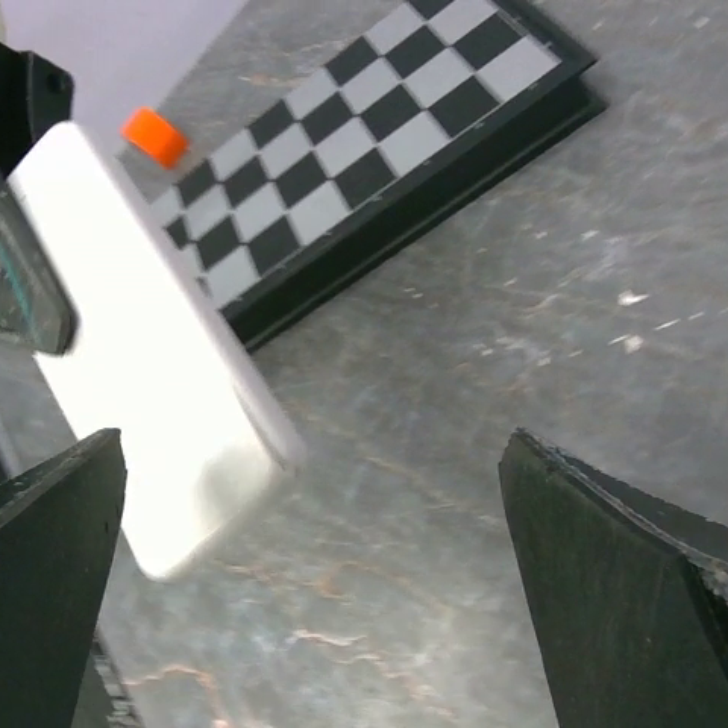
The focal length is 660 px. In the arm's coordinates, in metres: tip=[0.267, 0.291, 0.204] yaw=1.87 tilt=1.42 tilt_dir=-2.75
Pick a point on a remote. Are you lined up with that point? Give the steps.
Remote: at (149, 395)
Going straight down, the gripper lands at: (531, 584)
Gap right in the picture ≈ -0.048 m
Gap up in the picture ≈ 0.021 m
Picture right, in the arm's axes = (cos(yaw), sin(yaw)) = (cos(1.87), sin(1.87)) = (-0.295, 0.956)
Picture up, in the arm's axes = (-sin(yaw), cos(yaw)) = (-0.956, -0.295)
Move = gap right × picture right + gap up × picture up = -0.048 × (-0.295, 0.956) + 0.021 × (-0.956, -0.295) = (-0.006, -0.052) m
New position = tip + move = (0.267, 0.291) + (-0.006, -0.052) = (0.261, 0.239) m
Distance to move = √((-0.006)² + (-0.052)²) = 0.052 m
Lined up (within 0.02 m)? 0.052 ≥ 0.02, so no
